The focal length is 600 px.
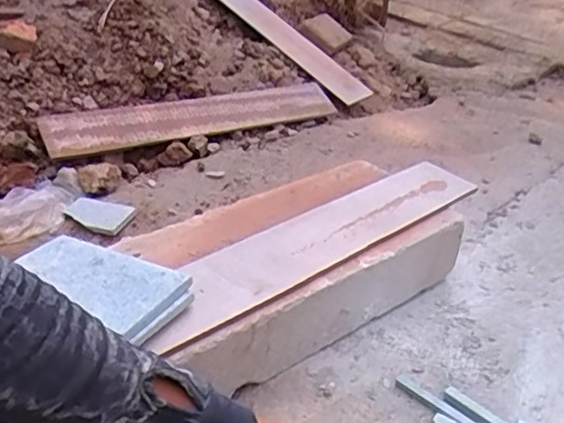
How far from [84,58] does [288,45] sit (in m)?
0.495

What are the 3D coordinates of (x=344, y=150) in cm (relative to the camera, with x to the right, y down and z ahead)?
(12.5, -12.2, 119.4)

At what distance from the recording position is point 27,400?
13.84 inches

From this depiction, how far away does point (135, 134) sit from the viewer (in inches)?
42.85

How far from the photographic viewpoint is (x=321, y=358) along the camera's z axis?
0.697 m

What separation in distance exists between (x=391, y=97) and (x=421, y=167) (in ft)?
2.320

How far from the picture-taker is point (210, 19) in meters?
1.470

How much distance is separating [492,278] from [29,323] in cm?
68.8

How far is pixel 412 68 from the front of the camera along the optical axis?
165.8 cm

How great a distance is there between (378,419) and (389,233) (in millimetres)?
221

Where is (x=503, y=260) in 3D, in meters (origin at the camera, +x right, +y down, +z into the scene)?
(0.334, 0.074, 0.904)

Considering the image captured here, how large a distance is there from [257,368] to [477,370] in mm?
266

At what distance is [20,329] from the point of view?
34.6 cm

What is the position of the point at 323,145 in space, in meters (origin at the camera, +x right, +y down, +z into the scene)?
(0.083, -0.133, 1.204)

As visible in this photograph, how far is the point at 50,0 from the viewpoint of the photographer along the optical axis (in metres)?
1.243

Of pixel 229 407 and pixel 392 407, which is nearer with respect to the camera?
pixel 229 407

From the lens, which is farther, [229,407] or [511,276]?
[511,276]

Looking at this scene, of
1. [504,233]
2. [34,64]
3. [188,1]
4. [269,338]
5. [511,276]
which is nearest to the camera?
[269,338]

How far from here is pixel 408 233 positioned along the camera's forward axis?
2.412 feet

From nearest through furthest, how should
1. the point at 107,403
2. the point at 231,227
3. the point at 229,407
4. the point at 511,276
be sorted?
the point at 107,403, the point at 229,407, the point at 231,227, the point at 511,276

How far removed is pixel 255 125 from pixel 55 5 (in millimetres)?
492

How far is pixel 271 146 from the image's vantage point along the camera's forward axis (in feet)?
3.903

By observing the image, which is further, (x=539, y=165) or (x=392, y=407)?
(x=539, y=165)
